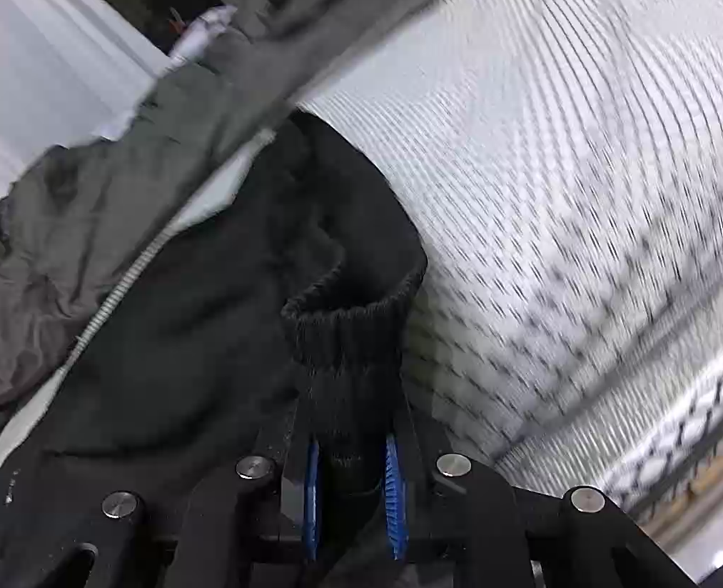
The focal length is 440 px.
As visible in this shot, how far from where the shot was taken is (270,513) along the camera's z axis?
0.075m

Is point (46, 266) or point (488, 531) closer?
point (488, 531)

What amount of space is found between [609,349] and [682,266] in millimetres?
43

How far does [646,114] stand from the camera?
0.505 feet

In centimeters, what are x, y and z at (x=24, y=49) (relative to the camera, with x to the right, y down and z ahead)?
(-168.1, -120.5, 144.0)

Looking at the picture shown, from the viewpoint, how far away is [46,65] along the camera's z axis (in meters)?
1.552

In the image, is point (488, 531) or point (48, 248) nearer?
point (488, 531)

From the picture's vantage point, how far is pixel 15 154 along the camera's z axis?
1.692 metres

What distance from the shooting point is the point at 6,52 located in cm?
139.6

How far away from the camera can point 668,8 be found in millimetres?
173

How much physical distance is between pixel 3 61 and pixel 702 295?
2.593 m

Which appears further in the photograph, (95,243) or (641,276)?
(95,243)

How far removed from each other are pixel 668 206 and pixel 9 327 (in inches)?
45.82

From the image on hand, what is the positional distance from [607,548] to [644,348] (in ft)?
0.351

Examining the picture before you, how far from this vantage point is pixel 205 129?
73.2 cm

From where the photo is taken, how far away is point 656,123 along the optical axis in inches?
5.81

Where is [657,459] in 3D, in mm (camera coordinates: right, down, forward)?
(106, 60, 122)
